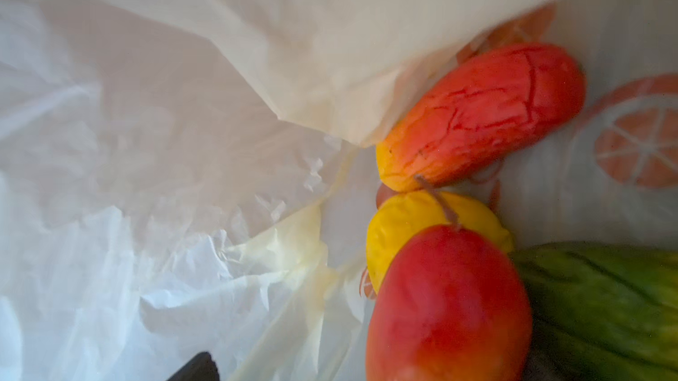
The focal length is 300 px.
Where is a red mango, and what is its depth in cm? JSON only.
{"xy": [449, 339], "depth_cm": 8.5}
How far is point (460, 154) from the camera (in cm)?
13.7
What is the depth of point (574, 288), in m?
0.10
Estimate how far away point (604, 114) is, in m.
0.12
